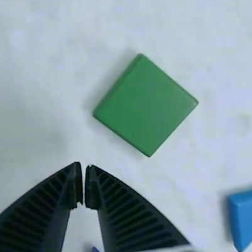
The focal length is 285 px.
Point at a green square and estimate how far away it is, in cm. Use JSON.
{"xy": [146, 104], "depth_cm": 13.5}
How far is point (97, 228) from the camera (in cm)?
16.6
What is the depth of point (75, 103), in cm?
14.4
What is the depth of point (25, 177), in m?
0.16
